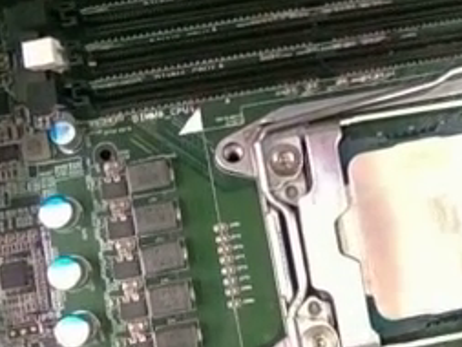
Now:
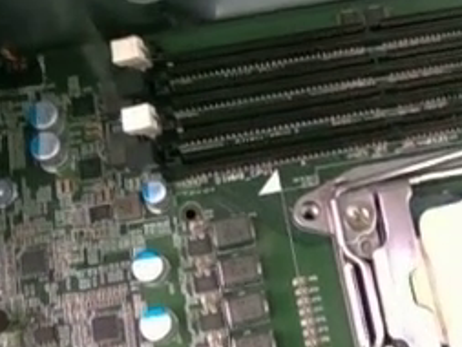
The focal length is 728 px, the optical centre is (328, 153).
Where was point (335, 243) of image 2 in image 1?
[259, 188]
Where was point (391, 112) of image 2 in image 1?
[324, 46]
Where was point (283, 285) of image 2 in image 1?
[204, 232]
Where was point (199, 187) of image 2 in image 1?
[115, 126]
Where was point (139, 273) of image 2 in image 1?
[46, 219]
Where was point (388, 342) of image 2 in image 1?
[311, 293]
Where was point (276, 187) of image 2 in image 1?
[198, 126]
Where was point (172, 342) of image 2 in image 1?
[85, 290]
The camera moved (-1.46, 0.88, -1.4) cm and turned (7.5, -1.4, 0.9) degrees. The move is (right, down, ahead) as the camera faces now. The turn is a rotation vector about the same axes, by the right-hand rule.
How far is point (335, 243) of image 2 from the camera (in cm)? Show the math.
In image 1: (259, 188)
Lens distortion: small
With the camera's turn undone = (259, 188) rotated by (-7.5, 1.4, -0.9) degrees = (277, 285)
Disparity in x = 277 - 335 = -58 px
Pixels from centre = 277 - 328 = -51 px
Depth = (focal length × move right - pixels from centre × move ahead) / disparity = (728 × (-1.46) - (-51) × (-1.4)) / (-58) = (-1062.88 - 71.4) / (-58) = -1134.28 / (-58) = 19.6 cm
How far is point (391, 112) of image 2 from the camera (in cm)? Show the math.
In image 1: (324, 46)
Lens distortion: small
With the camera's turn undone = (324, 46) rotated by (-7.5, 1.4, -0.9) degrees = (341, 142)
Disparity in x = 341 - 391 = -50 px
Pixels from centre = 341 - 328 = 13 px
Depth = (focal length × move right - pixels from centre × move ahead) / disparity = (728 × (-1.46) - 13 × (-1.4)) / (-50) = (-1062.88 - (-18.2)) / (-50) = -1044.68 / (-50) = 20.9 cm
